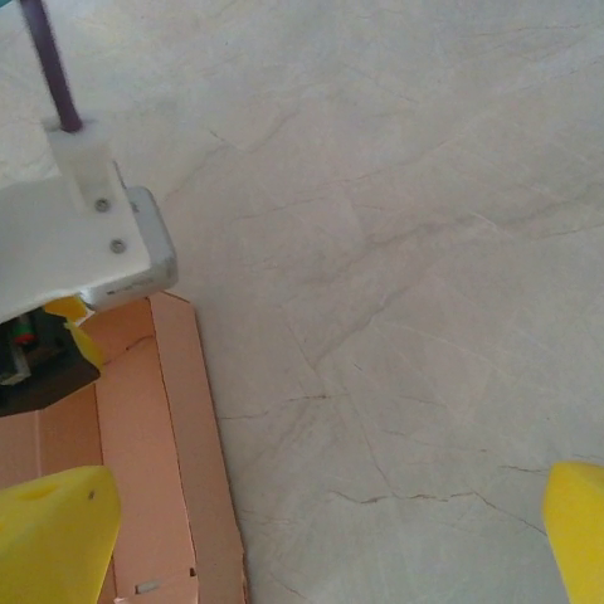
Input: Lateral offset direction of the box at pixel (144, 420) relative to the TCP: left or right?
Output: left
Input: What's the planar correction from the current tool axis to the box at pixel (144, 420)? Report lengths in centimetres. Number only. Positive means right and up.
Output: (-11.3, -12.9)
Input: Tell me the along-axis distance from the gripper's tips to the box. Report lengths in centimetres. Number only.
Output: 17.5
